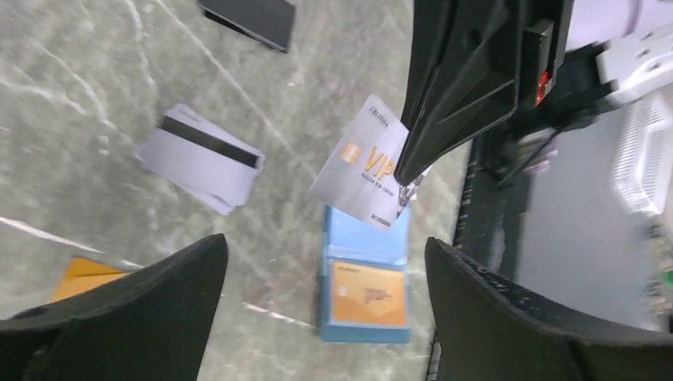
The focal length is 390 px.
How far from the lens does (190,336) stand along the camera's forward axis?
0.365ft

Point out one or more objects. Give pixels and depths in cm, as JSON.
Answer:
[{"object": "silver-grey credit card", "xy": [365, 166], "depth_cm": 19.3}]

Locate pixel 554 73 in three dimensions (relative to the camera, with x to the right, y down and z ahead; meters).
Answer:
(0.117, -0.063, 0.207)

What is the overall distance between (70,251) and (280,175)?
0.569ft

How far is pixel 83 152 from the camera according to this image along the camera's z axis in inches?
11.30

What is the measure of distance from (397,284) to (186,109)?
258mm

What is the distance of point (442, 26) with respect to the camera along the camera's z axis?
7.35 inches

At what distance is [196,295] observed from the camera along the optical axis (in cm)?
11.6

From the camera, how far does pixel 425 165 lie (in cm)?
21.9

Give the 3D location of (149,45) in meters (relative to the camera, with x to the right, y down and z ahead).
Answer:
(-0.156, -0.121, 0.327)

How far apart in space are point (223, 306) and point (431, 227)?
25.1 cm

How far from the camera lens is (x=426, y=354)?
416 millimetres

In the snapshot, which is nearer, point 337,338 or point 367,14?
point 337,338

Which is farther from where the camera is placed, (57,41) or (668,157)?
(668,157)

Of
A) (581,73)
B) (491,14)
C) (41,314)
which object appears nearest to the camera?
(41,314)

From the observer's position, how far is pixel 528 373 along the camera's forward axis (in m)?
0.065

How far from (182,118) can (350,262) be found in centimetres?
19.7

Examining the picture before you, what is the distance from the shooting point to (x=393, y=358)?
39.3 centimetres
